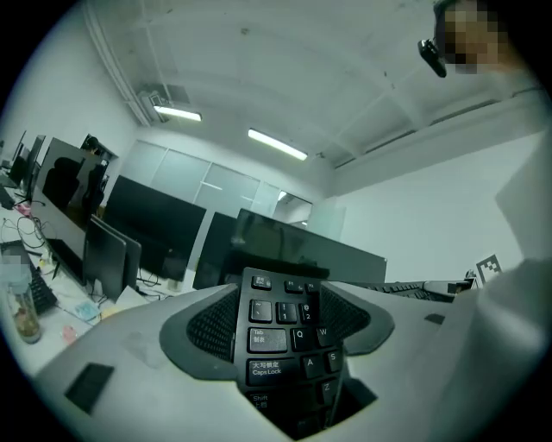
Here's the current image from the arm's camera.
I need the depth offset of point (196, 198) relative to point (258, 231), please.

Point (196, 198) is farther by 206 cm.

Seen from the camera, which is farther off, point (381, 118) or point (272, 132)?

That's point (272, 132).

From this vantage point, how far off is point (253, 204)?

Its depth is about 267 cm.

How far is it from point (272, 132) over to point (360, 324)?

They're about 338 cm apart.

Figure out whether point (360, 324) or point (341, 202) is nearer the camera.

Point (360, 324) is closer to the camera.

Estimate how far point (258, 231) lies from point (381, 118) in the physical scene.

Best guess: 280 cm.

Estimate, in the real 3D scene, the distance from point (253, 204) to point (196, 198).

Roughly 117 cm.

